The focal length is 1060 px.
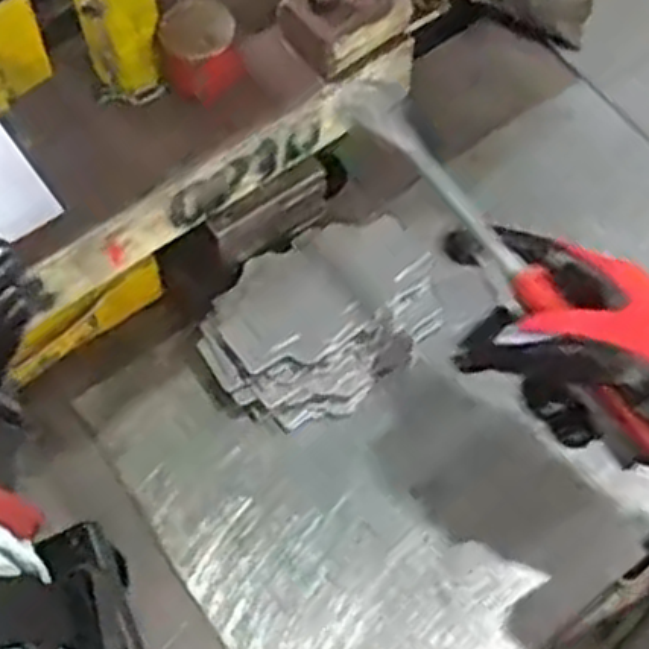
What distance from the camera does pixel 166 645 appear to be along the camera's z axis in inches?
22.50

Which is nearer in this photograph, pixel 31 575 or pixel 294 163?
pixel 31 575

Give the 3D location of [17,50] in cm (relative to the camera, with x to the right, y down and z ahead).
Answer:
(-16.1, -14.3, 54.4)

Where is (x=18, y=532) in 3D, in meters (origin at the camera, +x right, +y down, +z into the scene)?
(-0.103, 0.070, 0.360)

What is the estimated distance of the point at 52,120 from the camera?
0.556 metres

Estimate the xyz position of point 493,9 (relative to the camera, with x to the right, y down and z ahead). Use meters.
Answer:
(0.118, -0.221, 0.737)

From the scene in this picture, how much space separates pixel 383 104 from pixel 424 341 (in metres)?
0.177

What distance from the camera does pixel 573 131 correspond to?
73.0 centimetres

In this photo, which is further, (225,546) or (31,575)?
(225,546)

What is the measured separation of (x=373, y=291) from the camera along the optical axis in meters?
0.613

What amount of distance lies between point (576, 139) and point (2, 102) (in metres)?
0.386

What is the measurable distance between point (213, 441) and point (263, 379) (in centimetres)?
4.8

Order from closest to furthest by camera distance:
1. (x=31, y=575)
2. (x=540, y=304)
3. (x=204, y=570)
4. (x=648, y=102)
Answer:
(x=31, y=575)
(x=540, y=304)
(x=204, y=570)
(x=648, y=102)

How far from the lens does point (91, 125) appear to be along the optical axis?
1.838ft

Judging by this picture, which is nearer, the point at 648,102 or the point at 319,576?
the point at 319,576

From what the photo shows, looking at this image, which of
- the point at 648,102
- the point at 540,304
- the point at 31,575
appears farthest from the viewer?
the point at 648,102

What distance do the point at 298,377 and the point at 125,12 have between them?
0.221 m

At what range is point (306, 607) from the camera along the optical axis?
579 mm

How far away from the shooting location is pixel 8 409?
41.7cm

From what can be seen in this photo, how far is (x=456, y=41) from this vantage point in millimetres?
741

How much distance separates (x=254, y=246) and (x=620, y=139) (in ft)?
0.884

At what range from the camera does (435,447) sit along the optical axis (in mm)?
628

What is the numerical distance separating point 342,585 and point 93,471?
154mm
